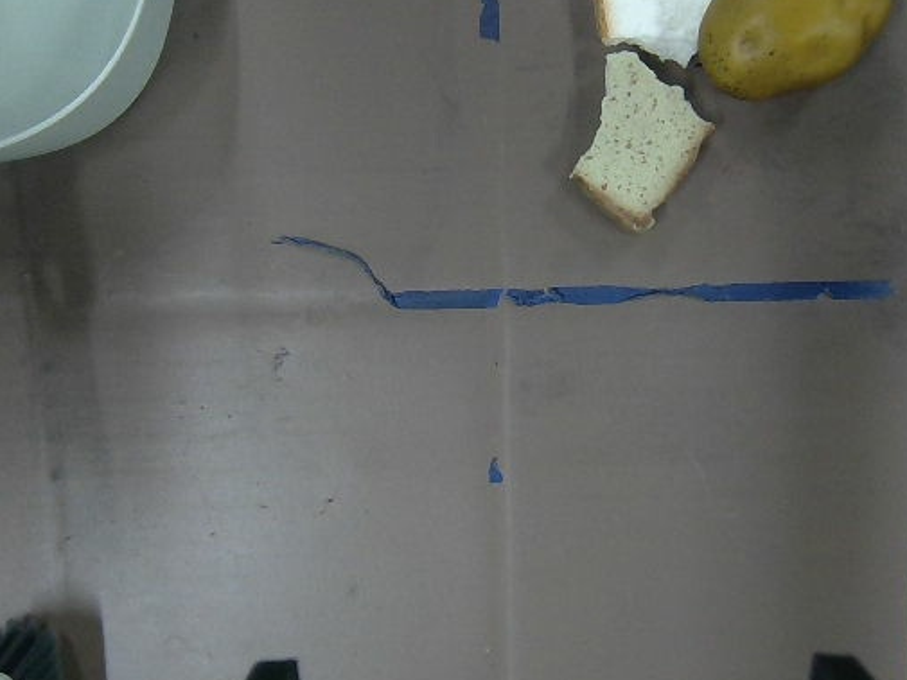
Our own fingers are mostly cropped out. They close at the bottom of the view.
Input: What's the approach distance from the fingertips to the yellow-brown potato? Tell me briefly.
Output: Looks like 24.8 cm.
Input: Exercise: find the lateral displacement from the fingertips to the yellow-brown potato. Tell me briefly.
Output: Should be 12.8 cm to the right.
